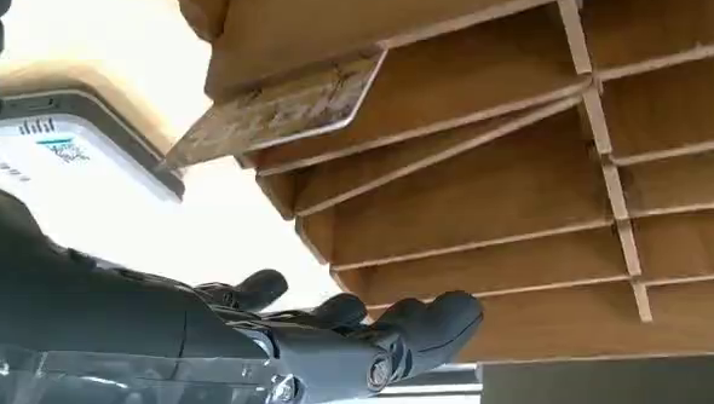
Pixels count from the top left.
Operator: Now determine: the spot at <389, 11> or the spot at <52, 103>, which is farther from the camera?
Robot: The spot at <52, 103> sits farther back.
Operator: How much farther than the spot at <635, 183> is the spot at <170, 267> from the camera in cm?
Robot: It's 41.8 cm farther away.
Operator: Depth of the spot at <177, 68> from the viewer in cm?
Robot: Estimated at 25.9 cm.
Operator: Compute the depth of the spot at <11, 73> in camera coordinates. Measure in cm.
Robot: Looks like 26.2 cm.
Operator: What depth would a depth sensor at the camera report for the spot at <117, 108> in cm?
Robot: 28.9 cm.
